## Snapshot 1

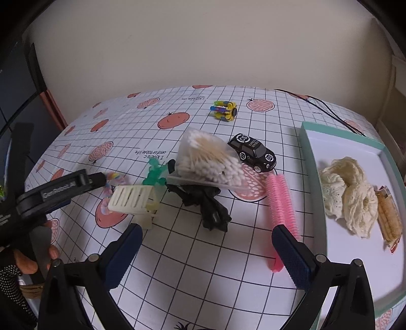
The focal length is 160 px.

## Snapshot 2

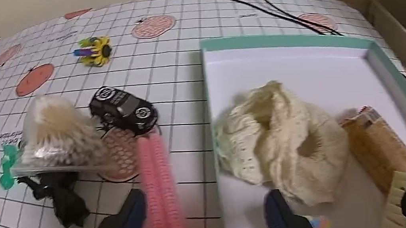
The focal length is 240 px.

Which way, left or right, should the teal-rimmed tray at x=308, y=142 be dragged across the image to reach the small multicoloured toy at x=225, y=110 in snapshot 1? Left
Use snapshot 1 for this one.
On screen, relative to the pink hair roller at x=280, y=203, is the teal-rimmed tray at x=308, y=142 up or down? Up
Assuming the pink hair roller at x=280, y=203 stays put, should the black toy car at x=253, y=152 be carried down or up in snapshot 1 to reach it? Down
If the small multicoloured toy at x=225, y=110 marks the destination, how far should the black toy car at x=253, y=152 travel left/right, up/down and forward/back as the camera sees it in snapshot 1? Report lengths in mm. 27 millimeters left, 87 millimeters up, 67 millimeters forward
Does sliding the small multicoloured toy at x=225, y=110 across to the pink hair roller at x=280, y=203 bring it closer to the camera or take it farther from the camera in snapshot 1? Closer
